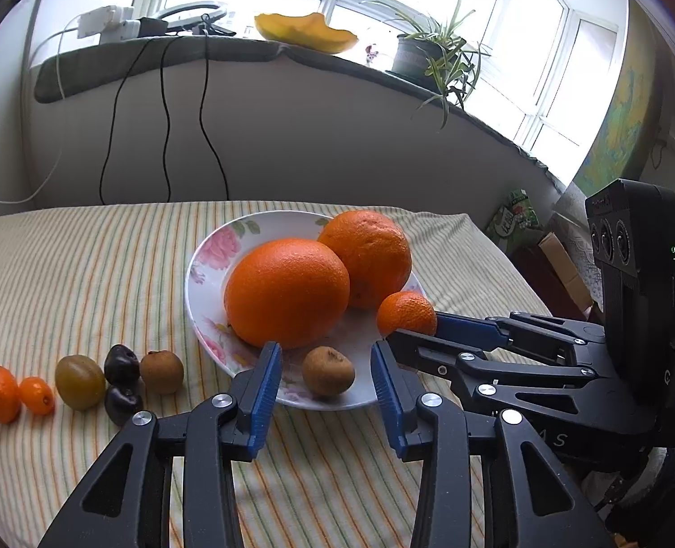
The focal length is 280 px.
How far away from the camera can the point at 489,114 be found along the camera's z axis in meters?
1.383

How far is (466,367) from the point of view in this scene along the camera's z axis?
10.5 cm

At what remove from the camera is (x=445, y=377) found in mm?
118

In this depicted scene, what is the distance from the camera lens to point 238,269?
15.1 centimetres

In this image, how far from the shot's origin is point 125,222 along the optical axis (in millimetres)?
215

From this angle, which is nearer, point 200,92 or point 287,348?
point 287,348

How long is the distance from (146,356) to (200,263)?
75 mm

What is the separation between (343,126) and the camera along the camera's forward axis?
1.440 feet

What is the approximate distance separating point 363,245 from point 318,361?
0.279ft

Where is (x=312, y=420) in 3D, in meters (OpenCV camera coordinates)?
(-0.015, 0.088, 0.150)

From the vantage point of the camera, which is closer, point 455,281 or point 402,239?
point 402,239

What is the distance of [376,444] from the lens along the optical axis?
148 mm

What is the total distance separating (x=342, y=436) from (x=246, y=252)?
0.154 m

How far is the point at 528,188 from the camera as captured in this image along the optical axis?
745mm

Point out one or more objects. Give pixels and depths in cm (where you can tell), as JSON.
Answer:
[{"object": "floral plate", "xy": [206, 266], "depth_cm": 17.7}, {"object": "striped cloth", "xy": [84, 269]}, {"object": "small brown fruit", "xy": [328, 371], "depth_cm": 12.8}]

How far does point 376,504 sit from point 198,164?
0.484m

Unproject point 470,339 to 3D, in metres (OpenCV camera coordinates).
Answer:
(0.084, 0.041, 0.156)

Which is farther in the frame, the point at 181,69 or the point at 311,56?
the point at 311,56
